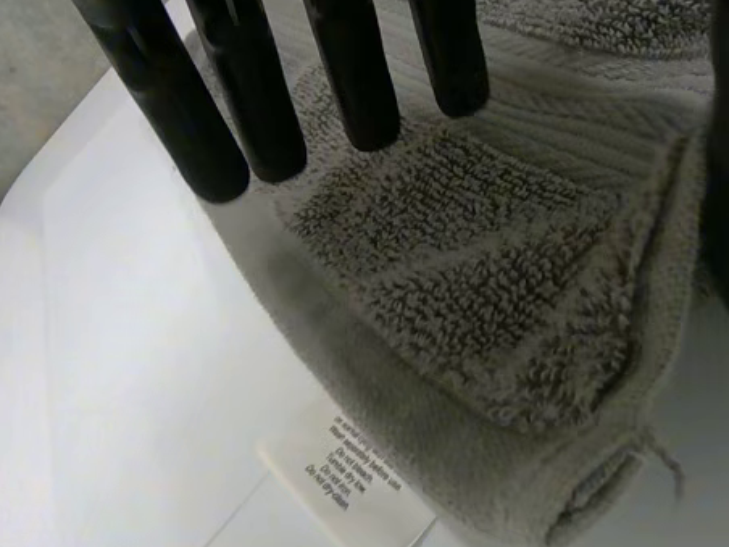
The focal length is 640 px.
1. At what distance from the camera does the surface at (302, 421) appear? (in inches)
6.3 in.
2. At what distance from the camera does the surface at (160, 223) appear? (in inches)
11.6 in.
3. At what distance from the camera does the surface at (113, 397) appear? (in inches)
9.5 in.
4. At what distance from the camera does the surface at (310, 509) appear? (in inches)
5.7 in.
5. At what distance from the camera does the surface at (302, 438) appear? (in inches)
6.2 in.
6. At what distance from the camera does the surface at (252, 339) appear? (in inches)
7.7 in.
